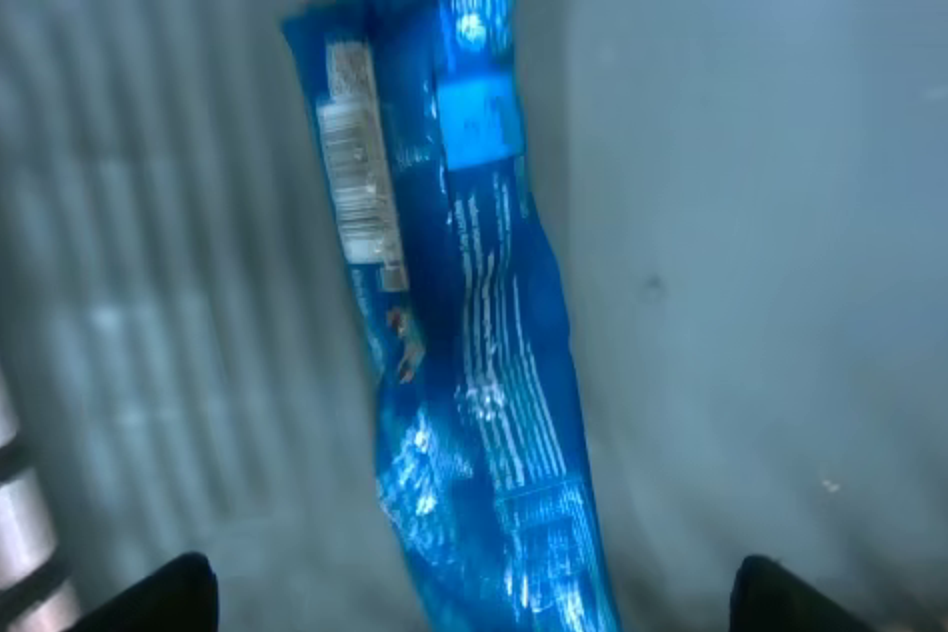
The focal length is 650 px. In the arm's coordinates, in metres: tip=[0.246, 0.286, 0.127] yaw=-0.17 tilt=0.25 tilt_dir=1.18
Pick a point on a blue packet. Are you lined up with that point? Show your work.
Blue packet: pixel (475, 381)
Spot straight below the gripper: (447, 427)
Offset right in the picture ~ 0.007 m
Offset up in the picture ~ 0.012 m
Picture right, in the arm's axes = (cos(yaw), sin(yaw)) = (cos(-0.17), sin(-0.17)) = (0.986, -0.169)
Picture up, in the arm's axes = (-sin(yaw), cos(yaw)) = (0.169, 0.986)
Move = offset right * picture right + offset up * picture up = 0.007 * (0.986, -0.169) + 0.012 * (0.169, 0.986) = (0.009, 0.011) m
Target = tip + move = (0.246, 0.286) + (0.009, 0.011) = (0.255, 0.297) m
Distance to move = sqrt(0.009**2 + 0.011**2) = 0.014 m
Lined up (within 0.02 m)? 0.014 < 0.02, so yes
